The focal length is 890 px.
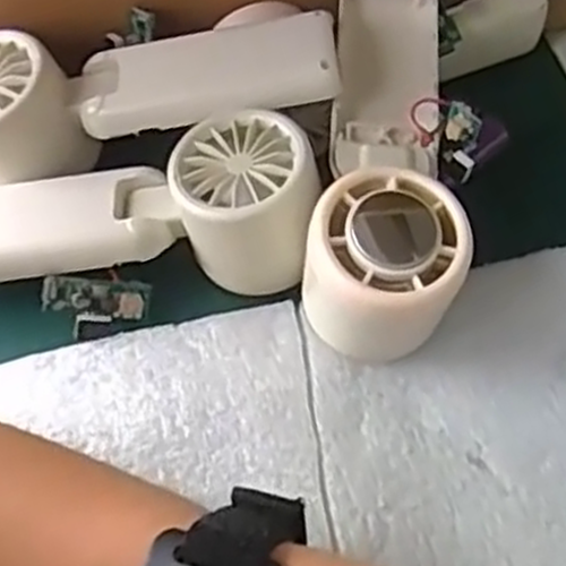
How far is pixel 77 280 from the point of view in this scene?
0.354 meters

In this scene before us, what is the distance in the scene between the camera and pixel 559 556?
30.0cm

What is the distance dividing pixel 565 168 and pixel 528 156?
20 mm

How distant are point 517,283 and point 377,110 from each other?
0.301ft

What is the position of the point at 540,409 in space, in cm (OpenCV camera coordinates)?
(9.4, 4.5, 32.5)

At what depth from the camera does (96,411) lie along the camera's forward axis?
1.100 feet

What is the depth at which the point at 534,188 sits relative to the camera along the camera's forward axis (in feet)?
1.440

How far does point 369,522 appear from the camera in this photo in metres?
0.307

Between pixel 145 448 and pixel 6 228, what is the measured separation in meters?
0.103

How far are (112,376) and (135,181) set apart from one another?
0.248 ft

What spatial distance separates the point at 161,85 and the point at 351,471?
167 millimetres

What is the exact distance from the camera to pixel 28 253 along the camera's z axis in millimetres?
353

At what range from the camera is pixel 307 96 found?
347 millimetres

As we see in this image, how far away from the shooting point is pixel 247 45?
35.8 cm

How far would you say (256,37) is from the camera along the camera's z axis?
0.359 metres

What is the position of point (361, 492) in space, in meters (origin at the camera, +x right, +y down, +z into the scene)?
(0.028, 0.070, 0.312)

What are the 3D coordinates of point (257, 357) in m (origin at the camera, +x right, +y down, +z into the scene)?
(-0.008, 0.026, 0.342)
